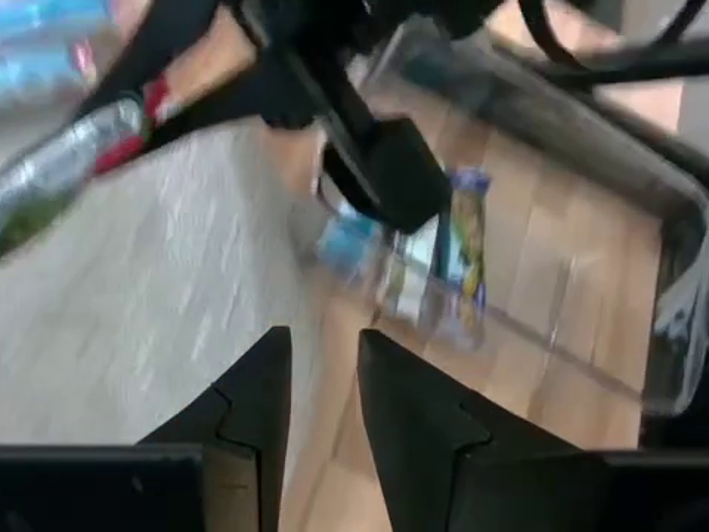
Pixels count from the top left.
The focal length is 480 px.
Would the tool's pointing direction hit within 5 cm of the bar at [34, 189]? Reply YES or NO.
NO

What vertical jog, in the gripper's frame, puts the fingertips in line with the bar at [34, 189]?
2.3 cm up

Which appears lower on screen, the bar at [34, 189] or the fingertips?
the fingertips

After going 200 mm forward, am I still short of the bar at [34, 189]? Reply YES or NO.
NO

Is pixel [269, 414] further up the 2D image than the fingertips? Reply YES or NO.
NO

